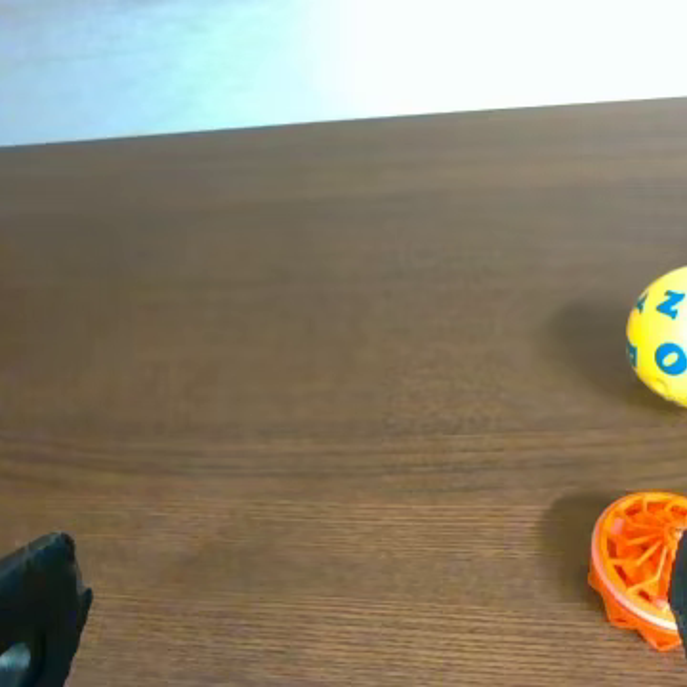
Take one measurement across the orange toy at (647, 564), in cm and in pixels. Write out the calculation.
Physical size ≈ 5.3 cm
Edge pixels: (615, 624), (683, 498)
Size in pixels = √((683 − 615)² + (624 − 498)²) = 143 px
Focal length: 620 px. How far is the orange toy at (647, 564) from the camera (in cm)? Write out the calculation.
Depth = focal length × physical size ÷ size in pixels = 620 × 5.3 ÷ 143 = 23.0 cm
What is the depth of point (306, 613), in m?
0.238
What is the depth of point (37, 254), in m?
0.471
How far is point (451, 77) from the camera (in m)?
0.565
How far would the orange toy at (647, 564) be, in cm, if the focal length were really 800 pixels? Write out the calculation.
Depth = focal length × physical size ÷ size in pixels = 800 × 5.3 ÷ 143 = 29.7 cm
